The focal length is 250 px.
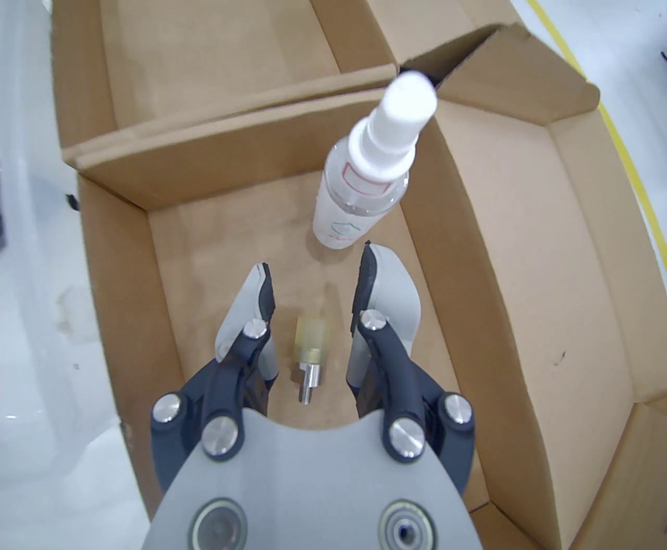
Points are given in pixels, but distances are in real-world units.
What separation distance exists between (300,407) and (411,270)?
0.141 meters

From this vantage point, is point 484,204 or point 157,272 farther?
point 157,272

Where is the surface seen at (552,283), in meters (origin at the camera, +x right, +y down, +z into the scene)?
(0.169, 0.014, 0.176)

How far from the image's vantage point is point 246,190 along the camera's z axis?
0.205 m

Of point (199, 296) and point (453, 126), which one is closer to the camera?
point (453, 126)

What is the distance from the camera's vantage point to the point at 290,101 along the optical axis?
0.149 m

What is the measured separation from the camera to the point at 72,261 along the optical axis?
19.0 cm

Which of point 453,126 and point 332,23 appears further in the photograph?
point 332,23

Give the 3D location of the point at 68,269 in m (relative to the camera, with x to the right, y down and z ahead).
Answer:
(-0.207, 0.005, 0.189)

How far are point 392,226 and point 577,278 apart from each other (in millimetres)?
169

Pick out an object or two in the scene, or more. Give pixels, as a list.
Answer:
- clear spray bottle (365, 172)

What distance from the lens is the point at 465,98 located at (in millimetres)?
168

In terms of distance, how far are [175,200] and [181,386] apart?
13.9 cm

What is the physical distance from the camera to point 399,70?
0.158 meters

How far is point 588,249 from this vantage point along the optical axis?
23.1 cm

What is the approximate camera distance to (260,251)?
200 mm

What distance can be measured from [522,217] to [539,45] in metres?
0.114

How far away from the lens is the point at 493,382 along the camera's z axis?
0.541 ft
